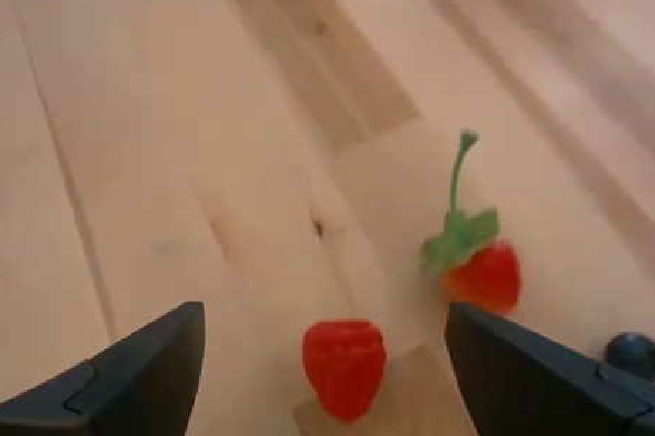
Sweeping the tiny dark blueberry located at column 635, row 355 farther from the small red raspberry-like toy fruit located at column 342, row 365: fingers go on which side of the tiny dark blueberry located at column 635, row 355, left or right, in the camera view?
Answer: left
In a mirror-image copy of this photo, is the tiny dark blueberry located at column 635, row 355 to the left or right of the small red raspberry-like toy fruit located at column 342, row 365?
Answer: left
